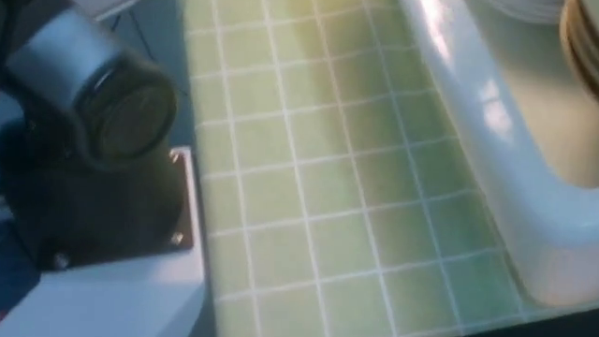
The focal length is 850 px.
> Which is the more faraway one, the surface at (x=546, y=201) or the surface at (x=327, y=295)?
surface at (x=327, y=295)
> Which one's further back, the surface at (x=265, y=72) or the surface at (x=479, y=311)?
surface at (x=265, y=72)
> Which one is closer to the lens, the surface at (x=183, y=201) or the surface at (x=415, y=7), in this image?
surface at (x=415, y=7)
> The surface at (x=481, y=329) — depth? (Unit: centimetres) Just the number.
50.2
